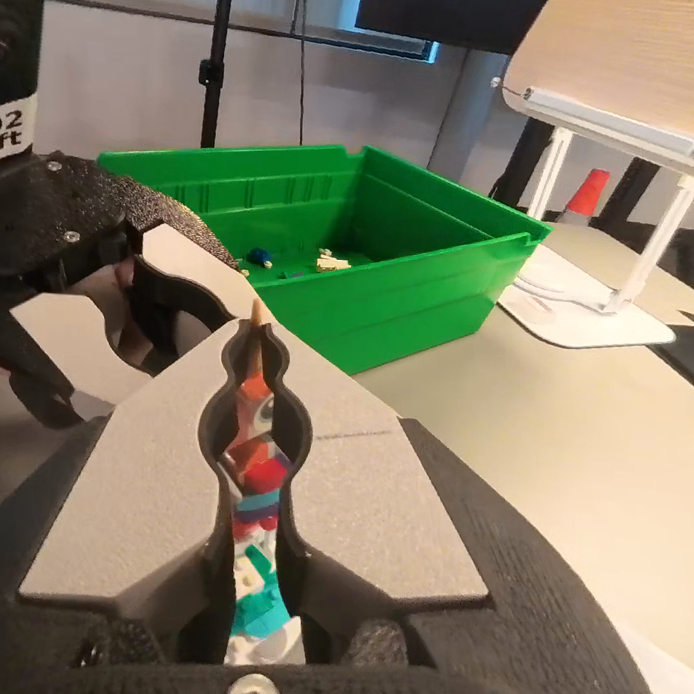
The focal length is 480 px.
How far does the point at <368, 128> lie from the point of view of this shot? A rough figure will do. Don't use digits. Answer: one hundred twelve inches
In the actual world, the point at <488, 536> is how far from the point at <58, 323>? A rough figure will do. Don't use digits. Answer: six inches
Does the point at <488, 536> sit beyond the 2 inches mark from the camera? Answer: yep
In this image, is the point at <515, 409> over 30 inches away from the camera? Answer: nope
